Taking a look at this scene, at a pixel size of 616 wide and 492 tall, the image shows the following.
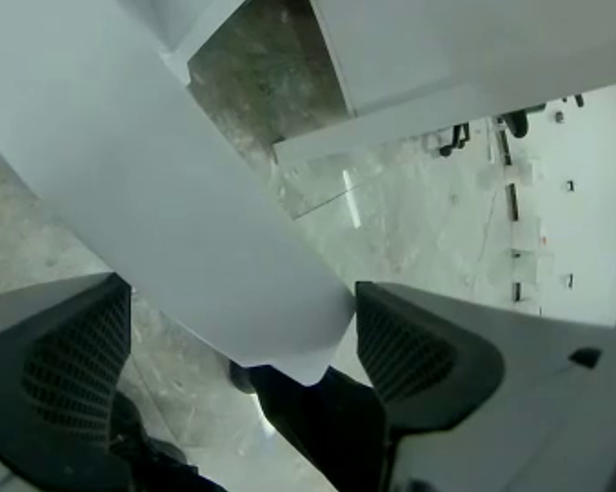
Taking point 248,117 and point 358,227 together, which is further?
point 358,227

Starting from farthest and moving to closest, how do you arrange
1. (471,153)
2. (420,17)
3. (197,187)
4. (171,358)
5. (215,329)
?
(471,153) > (171,358) > (420,17) > (215,329) > (197,187)

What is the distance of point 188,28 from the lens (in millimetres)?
260

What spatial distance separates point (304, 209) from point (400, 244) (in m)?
0.517

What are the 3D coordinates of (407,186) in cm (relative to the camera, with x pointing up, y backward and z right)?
(22.2, -107.6, 40.1)

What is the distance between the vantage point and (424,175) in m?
1.215

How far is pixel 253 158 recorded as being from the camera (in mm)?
529

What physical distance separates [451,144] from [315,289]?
1.657m

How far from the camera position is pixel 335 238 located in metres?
0.739

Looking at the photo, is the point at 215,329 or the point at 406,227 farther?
the point at 406,227

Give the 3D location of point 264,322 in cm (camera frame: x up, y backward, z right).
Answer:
(-2.5, -9.0, -1.3)

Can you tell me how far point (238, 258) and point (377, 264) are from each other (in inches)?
34.04

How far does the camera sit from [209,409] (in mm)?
509

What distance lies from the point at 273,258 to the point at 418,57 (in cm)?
41.3

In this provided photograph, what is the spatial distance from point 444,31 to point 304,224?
47.3 cm

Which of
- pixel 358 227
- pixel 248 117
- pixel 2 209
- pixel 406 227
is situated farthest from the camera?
pixel 406 227

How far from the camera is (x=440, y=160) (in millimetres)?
1412

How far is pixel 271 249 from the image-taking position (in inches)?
3.16

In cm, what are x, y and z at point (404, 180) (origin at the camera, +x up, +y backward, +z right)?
(23.9, -105.1, 38.0)

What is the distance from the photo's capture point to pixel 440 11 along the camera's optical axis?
283mm

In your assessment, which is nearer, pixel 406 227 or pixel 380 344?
pixel 380 344

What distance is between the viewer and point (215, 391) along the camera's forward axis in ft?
1.687

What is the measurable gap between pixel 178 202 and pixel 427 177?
53.58 inches
